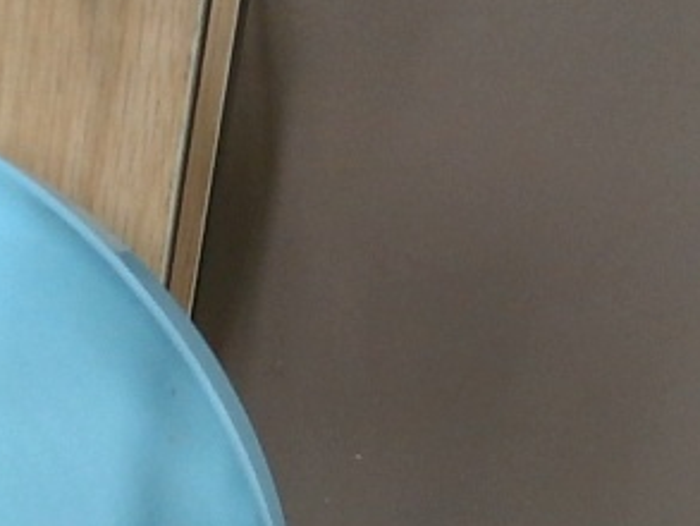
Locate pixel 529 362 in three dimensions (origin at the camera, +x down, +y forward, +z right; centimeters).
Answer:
(4.3, 39.8, 7.7)

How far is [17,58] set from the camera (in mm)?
179

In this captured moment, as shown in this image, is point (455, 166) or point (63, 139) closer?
point (63, 139)

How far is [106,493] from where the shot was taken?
16.6 centimetres

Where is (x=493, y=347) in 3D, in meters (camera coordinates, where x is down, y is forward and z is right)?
(0.036, 0.395, 0.061)

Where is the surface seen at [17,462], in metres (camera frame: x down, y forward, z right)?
(0.037, 0.169, -0.061)

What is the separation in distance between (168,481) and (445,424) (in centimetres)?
25.5

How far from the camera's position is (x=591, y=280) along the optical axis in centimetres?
38.9

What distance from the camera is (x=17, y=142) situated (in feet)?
0.602

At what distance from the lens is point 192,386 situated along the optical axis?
0.512 ft

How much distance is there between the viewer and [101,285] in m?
0.156

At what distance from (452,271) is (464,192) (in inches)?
1.32

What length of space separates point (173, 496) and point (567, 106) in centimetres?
25.5

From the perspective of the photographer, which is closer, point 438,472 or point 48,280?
point 48,280

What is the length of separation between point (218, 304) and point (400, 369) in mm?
82

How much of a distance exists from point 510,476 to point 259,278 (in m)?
0.146

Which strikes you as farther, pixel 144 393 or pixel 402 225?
pixel 402 225

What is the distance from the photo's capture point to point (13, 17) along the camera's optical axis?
0.177 metres

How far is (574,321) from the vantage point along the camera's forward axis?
0.394 metres

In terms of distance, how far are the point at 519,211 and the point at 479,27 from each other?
75 mm

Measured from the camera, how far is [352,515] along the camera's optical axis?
0.415 m

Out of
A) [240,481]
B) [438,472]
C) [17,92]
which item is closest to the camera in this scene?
[240,481]

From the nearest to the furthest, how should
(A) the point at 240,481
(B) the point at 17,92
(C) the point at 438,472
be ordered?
(A) the point at 240,481 < (B) the point at 17,92 < (C) the point at 438,472
